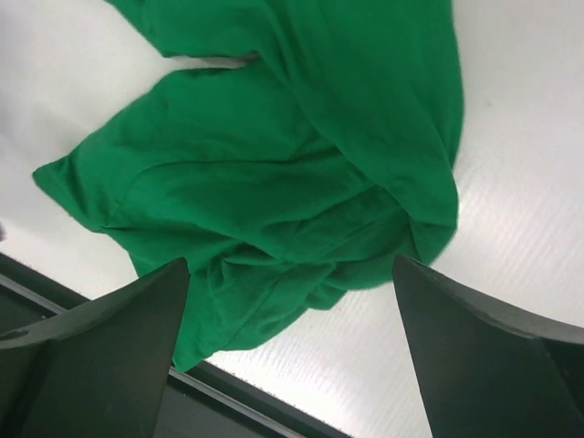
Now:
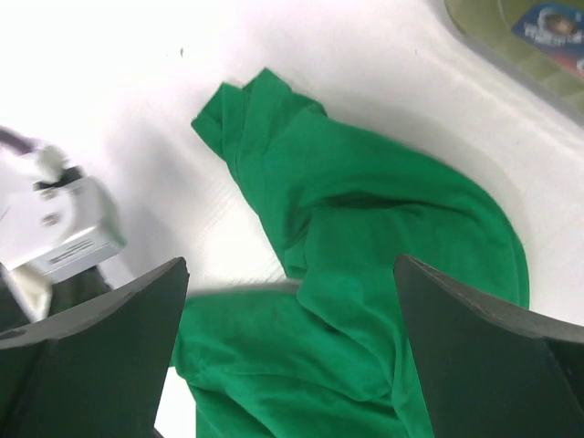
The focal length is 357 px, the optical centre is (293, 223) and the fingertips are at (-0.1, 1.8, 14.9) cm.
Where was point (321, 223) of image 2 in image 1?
out of view
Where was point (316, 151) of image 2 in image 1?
out of view
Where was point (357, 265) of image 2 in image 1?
out of view
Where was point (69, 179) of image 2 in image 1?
out of view
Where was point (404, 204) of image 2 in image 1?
out of view
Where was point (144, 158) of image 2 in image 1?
out of view
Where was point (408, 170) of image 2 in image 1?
out of view
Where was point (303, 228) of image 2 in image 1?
out of view
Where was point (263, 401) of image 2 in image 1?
[172, 192]
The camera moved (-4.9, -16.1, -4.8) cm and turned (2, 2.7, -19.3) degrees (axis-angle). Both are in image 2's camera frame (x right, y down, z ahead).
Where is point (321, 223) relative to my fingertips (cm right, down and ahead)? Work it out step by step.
Same point in image 1: out of view, so can't triangulate
Depth by eye ≈ 24.4 cm
Right of the camera = (x − centre x) × depth ÷ focal length = (321 − 293) × 24.4 ÷ 357 = 1.9 cm
Down from the camera = (y − centre y) × depth ÷ focal length = (223 − 223) × 24.4 ÷ 357 = 0.0 cm
Offset = (right, down, depth) − fingertips = (1.9, 0.0, 24.4) − (-0.1, 1.8, 14.9) = (2.0, -1.8, 9.5) cm
Between the fingers? no
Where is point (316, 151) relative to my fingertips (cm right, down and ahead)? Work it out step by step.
Same point in image 1: out of view, so can't triangulate
Depth by eye ≈ 24.8 cm
Right of the camera = (x − centre x) × depth ÷ focal length = (316 − 293) × 24.8 ÷ 357 = 1.6 cm
Down from the camera = (y − centre y) × depth ÷ focal length = (151 − 223) × 24.8 ÷ 357 = -5.0 cm
Offset = (right, down, depth) − fingertips = (1.6, -5.0, 24.8) − (-0.1, 1.8, 14.9) = (1.7, -6.8, 9.9) cm
Between the fingers? no
